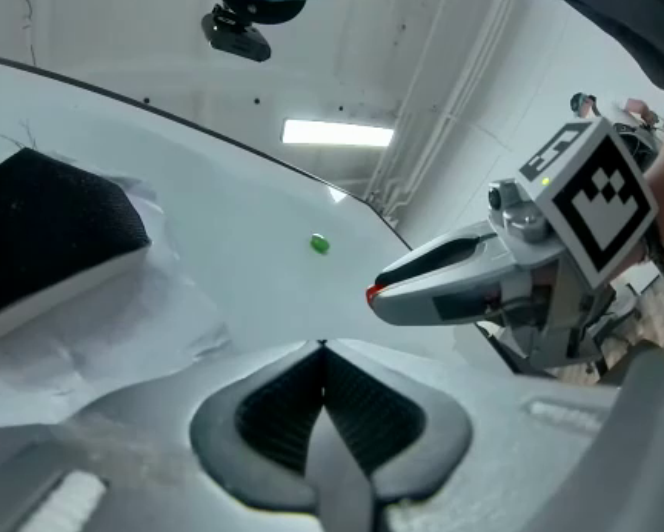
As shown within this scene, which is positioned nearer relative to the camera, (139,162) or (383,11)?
(139,162)

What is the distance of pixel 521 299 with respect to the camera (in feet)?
0.425

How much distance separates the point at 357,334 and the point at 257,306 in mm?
109

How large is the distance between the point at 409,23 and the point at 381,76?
793 millimetres

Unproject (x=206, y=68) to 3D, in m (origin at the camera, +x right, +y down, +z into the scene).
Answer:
(-1.101, -1.709, 1.398)

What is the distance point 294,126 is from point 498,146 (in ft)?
8.198

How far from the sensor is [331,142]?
1.794 meters

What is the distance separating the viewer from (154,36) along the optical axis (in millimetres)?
954

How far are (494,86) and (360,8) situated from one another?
1.840m

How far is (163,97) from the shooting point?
1394 mm

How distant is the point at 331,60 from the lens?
1.891m

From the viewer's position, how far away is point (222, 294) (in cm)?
16.3

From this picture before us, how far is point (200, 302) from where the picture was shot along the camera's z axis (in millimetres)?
143

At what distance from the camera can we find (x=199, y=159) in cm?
26.3

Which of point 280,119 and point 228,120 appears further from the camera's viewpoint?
point 280,119

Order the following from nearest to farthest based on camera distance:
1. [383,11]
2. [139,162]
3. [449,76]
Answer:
1. [139,162]
2. [383,11]
3. [449,76]

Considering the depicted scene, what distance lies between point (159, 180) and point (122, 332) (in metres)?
0.165

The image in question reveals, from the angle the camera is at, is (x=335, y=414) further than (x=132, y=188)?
No

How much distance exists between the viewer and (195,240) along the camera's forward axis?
0.177 m

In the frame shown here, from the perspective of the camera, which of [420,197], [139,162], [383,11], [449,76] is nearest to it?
[139,162]

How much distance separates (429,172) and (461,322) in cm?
353.6

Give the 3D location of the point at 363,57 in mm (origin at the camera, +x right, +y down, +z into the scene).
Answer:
(422, -2368, 2006)

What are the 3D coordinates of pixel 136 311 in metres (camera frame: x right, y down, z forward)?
(-0.109, 0.031, 0.108)
